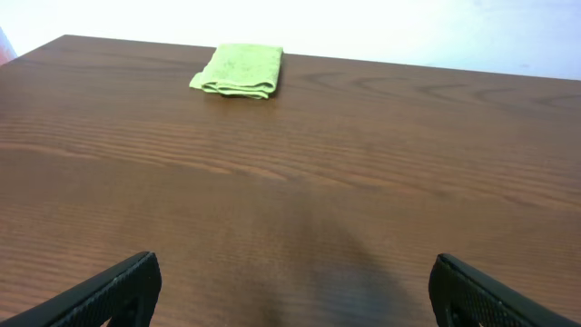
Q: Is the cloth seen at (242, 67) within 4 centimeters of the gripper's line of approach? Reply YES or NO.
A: NO
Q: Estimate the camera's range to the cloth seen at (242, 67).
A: 46.7 centimeters
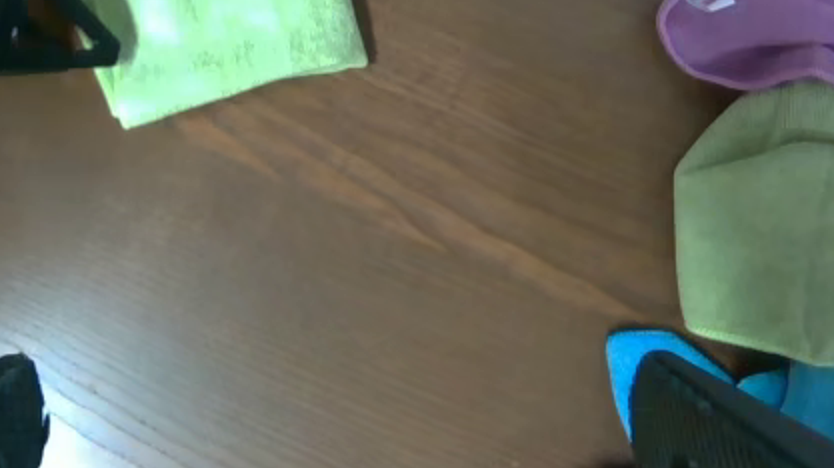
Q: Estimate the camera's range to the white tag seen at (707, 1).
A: 40.3 centimeters
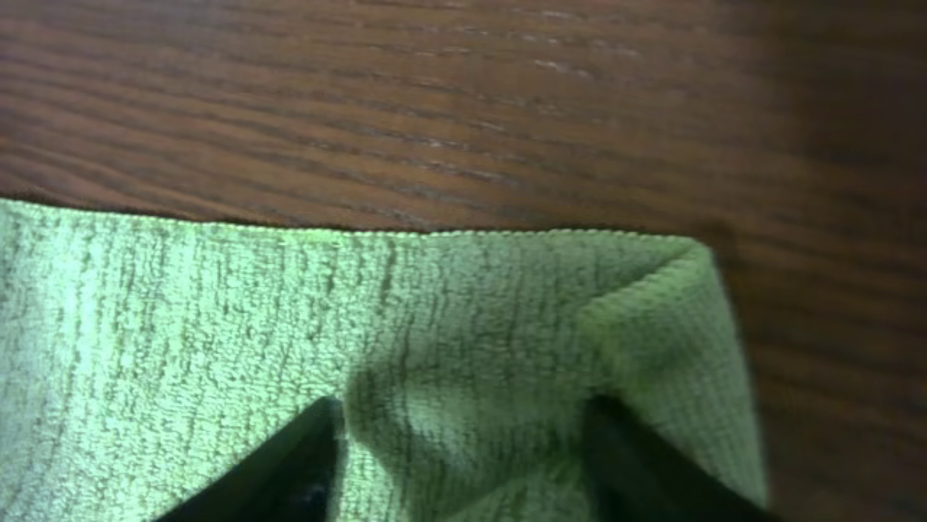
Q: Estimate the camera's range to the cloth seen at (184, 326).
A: 12.0 centimeters
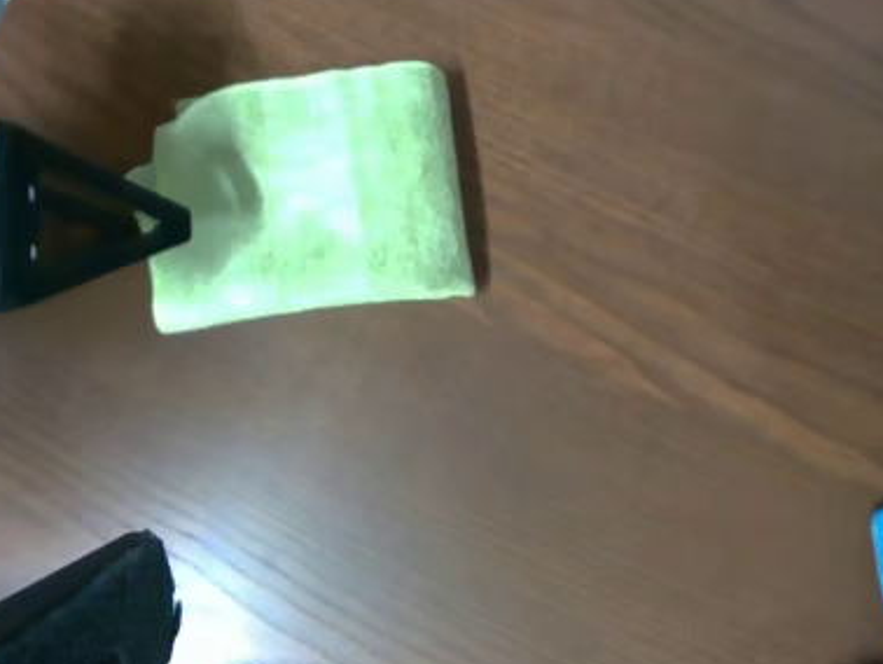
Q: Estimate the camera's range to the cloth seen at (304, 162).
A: 36.3 centimeters
